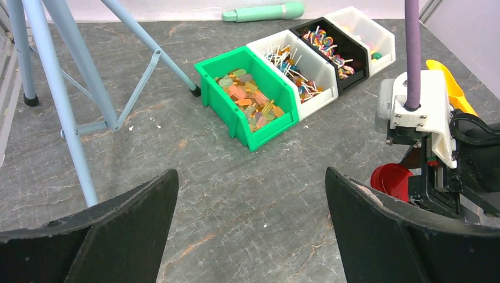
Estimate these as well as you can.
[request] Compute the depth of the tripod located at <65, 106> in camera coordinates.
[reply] ~25.9 centimeters.
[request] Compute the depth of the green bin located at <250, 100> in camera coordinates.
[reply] ~51.0 centimeters.
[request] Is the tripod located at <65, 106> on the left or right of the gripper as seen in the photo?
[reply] Left.
